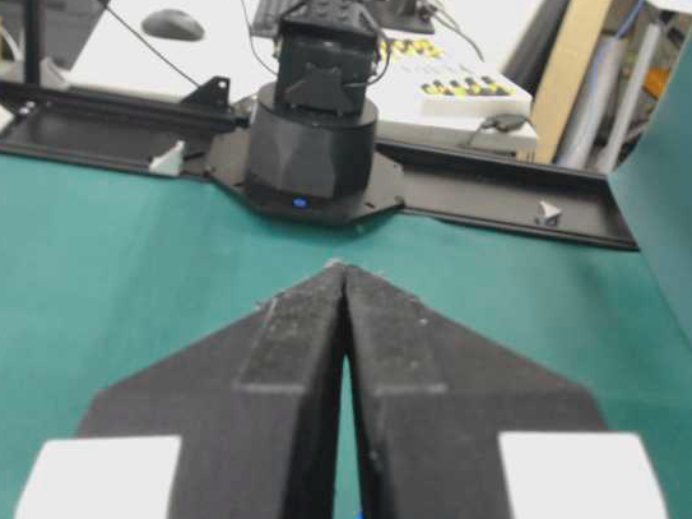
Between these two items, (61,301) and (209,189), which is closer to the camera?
(61,301)

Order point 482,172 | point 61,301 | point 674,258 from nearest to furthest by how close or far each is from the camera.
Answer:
1. point 61,301
2. point 674,258
3. point 482,172

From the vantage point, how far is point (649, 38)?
2.371 meters

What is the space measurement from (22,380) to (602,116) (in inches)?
93.57

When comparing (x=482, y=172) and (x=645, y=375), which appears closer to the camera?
(x=645, y=375)

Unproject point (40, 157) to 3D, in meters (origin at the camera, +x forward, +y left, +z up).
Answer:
(0.774, 0.286, 0.095)

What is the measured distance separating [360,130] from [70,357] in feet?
1.077

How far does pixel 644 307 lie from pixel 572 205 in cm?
19.0

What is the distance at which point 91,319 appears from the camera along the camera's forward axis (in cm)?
59.5

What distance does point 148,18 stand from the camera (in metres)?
1.152

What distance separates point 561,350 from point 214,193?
348 mm

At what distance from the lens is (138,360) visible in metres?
0.568

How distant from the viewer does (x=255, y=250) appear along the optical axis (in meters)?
0.714

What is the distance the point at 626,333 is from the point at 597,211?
9.23 inches

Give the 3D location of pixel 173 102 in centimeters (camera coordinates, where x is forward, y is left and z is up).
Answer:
(95.2, 19.8, 18.0)

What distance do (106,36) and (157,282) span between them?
0.581 m

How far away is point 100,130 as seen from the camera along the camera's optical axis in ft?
2.813

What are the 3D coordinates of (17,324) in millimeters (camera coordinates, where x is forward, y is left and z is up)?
(575, 228, -45)

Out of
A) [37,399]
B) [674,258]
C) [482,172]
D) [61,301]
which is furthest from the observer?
[482,172]

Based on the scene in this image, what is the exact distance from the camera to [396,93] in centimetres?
108.9

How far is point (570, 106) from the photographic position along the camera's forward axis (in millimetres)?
2453

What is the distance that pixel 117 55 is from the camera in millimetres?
1054

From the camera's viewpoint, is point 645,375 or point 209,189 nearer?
point 645,375
